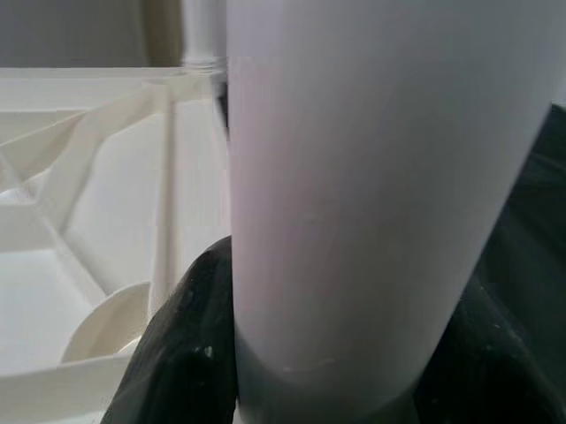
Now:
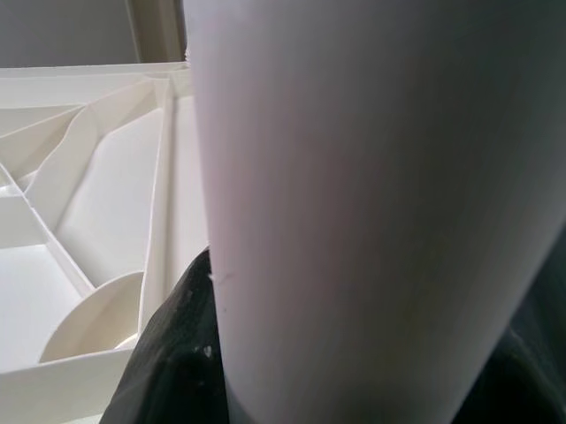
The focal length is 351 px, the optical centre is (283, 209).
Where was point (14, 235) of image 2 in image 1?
[23, 240]
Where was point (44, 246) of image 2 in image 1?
[52, 251]
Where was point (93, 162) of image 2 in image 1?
[95, 168]
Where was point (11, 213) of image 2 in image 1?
[21, 219]
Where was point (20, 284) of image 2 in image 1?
[31, 288]
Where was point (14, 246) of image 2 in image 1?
[23, 251]
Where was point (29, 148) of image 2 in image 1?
[33, 153]
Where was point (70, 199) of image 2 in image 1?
[74, 204]
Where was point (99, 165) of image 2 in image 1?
[101, 170]
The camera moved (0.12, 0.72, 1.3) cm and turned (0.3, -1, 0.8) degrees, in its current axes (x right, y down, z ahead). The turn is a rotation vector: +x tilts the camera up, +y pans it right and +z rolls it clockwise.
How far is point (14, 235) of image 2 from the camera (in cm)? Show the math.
In image 1: (23, 240)
Lens distortion: small
Corrected for the turn = (23, 240) rotated by (-0.3, 1, -0.8) degrees = (33, 245)
Disparity in x = 33 - 14 = 19 px
Pixels from centre = 33 - 283 = -250 px
Depth = (focal length * move right - pixels from centre * move ahead) / disparity = (351 * 0.12 - (-250) * 1.3) / 19 = (42.12 - (-325)) / 19 = 367.12 / 19 = 19.3 cm
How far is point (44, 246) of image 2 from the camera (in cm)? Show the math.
In image 1: (52, 251)
Lens distortion: small
Corrected for the turn = (52, 251) rotated by (-0.3, 1, -0.8) degrees = (61, 256)
Disparity in x = 61 - 44 = 17 px
Pixels from centre = 61 - 283 = -222 px
Depth = (focal length * move right - pixels from centre * move ahead) / disparity = (351 * 0.12 - (-222) * 1.3) / 17 = (42.12 - (-288.6)) / 17 = 330.72 / 17 = 19.5 cm
